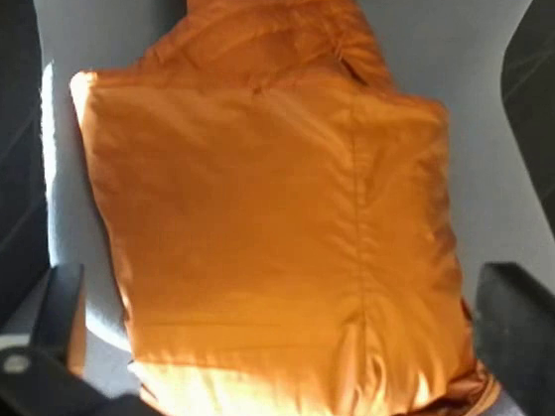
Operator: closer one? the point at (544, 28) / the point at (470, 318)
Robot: The point at (470, 318)
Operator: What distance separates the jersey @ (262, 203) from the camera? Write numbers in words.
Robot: Sixty-five centimetres
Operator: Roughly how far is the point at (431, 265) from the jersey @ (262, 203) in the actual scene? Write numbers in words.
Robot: Sixteen centimetres
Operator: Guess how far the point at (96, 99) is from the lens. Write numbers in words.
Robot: Sixty-eight centimetres
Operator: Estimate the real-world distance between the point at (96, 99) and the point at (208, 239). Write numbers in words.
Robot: Eighteen centimetres
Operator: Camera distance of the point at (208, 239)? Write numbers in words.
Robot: Sixty-three centimetres
